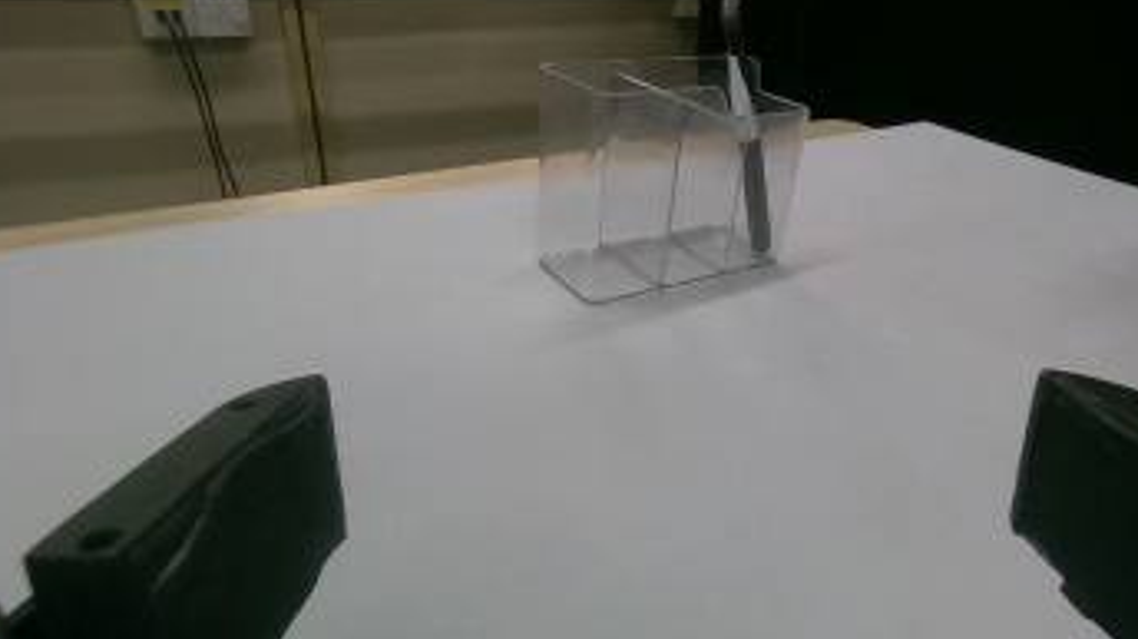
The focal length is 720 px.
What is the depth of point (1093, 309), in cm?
38.4
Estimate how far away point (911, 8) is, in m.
1.243
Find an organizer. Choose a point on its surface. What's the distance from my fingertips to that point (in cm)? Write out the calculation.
Where the fingertips would meet: pixel (667, 402), depth ≈ 11.4 cm
Organizer: pixel (666, 180), depth ≈ 33.1 cm
Ahead = object depth − fingertip depth = 33.1 − 11.4 = 21.7 cm
Right of the fingertips ≈ 1.8 cm
Down from the fingertips ≈ -8.8 cm
Straight-line distance = √(ahead² + right² + down²) = √(21.7² + 1.8² + (-8.8)²) = 23.5 cm
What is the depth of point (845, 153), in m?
0.599
